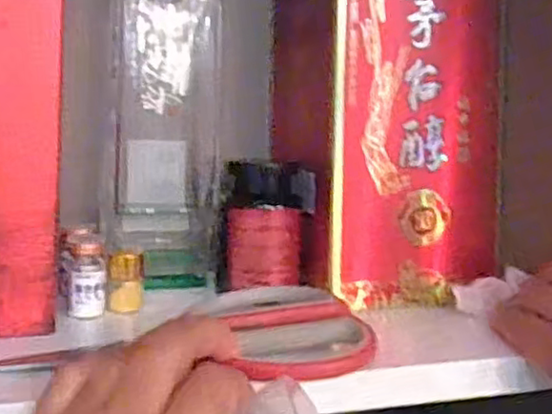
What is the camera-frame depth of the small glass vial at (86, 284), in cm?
37.0
